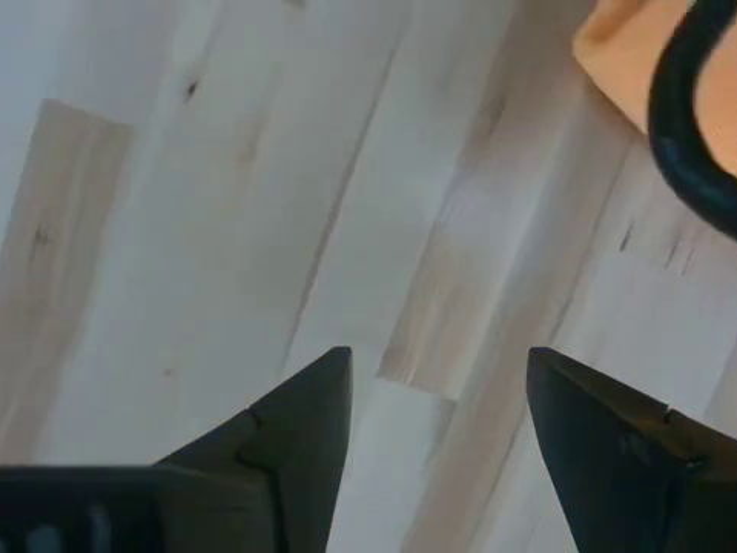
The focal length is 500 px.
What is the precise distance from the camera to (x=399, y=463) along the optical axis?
250 millimetres

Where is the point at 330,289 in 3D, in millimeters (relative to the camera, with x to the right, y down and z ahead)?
(-17, 6, 236)

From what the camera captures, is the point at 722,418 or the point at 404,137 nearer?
the point at 404,137

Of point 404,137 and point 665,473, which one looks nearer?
point 665,473

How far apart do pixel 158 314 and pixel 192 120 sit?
8.8cm

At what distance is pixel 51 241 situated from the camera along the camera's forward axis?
0.742 feet

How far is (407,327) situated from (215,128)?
12.6cm

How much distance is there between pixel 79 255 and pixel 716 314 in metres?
0.312

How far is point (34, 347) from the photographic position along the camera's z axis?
23.2 cm

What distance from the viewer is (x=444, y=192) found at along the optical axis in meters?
0.233

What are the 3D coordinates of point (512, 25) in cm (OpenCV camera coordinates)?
(6.6, -11.4, 22.4)

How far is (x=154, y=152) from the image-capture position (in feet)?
0.733

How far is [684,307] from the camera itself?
248mm

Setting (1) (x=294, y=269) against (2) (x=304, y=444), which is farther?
(1) (x=294, y=269)

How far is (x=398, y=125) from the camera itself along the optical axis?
0.227 metres

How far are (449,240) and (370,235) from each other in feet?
0.122

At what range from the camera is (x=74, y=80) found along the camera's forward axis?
217mm
